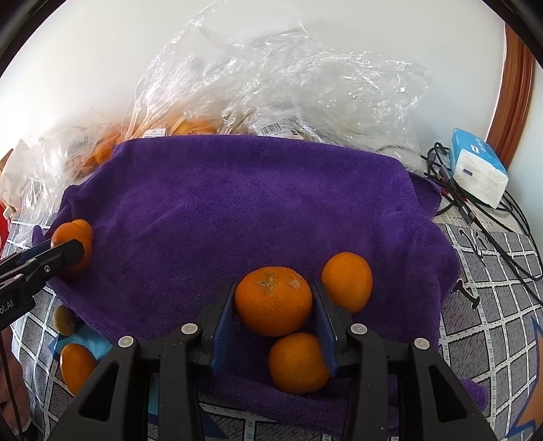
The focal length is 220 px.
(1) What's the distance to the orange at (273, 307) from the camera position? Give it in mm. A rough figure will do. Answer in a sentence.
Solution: The distance between the lens and the orange at (273, 307) is 91 millimeters.
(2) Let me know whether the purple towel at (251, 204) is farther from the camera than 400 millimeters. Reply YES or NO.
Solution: NO
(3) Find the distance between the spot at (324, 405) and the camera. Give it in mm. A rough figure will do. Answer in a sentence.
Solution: The z-distance from the camera to the spot at (324, 405) is 62 millimeters.
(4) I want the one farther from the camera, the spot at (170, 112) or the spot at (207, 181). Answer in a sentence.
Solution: Between the spot at (207, 181) and the spot at (170, 112), the one that lies farther from the camera is the spot at (170, 112).
